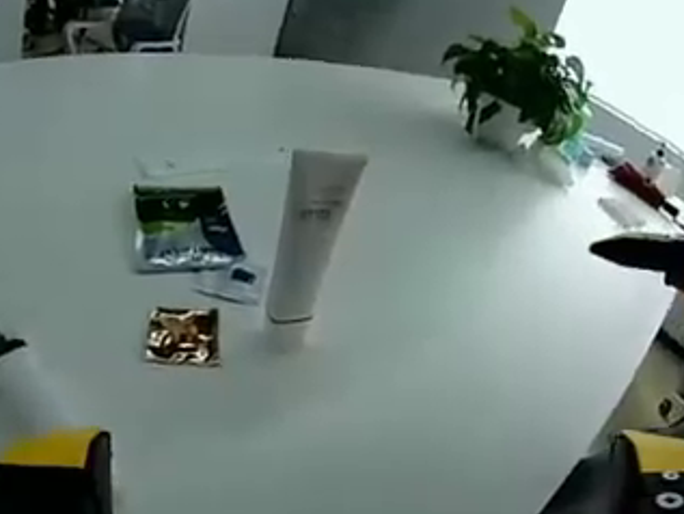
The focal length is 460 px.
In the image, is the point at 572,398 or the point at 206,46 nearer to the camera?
the point at 572,398

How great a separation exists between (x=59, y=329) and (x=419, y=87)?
4.426 ft

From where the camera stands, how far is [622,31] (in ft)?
6.22

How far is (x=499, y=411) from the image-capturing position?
0.40 meters

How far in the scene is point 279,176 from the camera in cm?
65.2

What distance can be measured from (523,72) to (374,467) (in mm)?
960

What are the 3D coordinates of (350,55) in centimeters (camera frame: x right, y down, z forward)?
(5.4, -154.0, 324.7)

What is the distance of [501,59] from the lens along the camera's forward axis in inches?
38.74

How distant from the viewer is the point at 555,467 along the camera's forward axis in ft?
1.18

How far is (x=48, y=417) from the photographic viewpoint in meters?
0.24

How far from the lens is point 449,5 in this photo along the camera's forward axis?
257.4 centimetres

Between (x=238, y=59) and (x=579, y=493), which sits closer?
(x=579, y=493)

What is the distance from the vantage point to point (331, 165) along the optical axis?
0.31 metres

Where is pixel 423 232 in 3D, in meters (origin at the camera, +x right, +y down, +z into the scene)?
(0.116, -0.035, 0.637)

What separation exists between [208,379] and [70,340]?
0.412 ft

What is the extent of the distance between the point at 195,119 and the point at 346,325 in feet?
1.60

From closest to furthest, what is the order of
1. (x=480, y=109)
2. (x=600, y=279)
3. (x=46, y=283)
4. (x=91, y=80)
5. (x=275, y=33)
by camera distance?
(x=46, y=283) → (x=600, y=279) → (x=91, y=80) → (x=480, y=109) → (x=275, y=33)

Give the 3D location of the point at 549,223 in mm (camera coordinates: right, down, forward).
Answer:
(397, -62, 809)

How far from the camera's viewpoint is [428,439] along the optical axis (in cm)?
36.0

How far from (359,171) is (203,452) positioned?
0.767ft

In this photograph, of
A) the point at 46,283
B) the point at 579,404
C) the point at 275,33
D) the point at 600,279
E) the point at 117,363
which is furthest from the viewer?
the point at 275,33

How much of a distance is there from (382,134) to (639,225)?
722 millimetres

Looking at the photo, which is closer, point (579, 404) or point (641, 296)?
point (579, 404)
